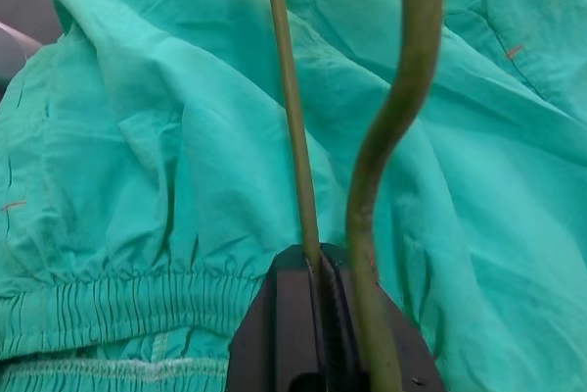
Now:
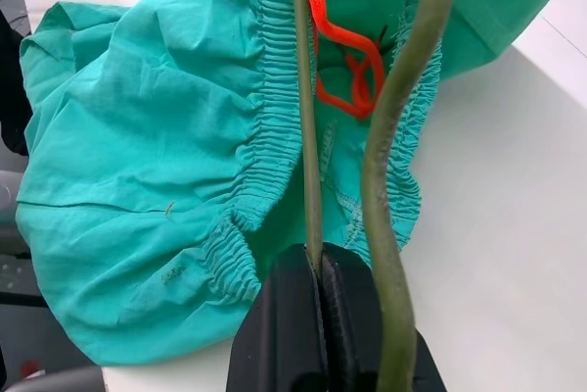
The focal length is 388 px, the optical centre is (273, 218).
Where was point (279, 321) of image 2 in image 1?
on the gripper
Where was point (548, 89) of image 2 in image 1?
out of view
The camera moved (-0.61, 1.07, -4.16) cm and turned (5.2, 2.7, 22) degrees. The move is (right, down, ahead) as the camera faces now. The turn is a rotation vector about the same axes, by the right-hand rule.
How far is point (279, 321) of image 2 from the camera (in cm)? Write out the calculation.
In image 1: it moves with the camera, so can't triangulate
Depth by eye ≈ 6.4 cm
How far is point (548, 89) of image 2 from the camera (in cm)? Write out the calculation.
In image 1: out of view, so can't triangulate
Depth by eye ≈ 26.0 cm
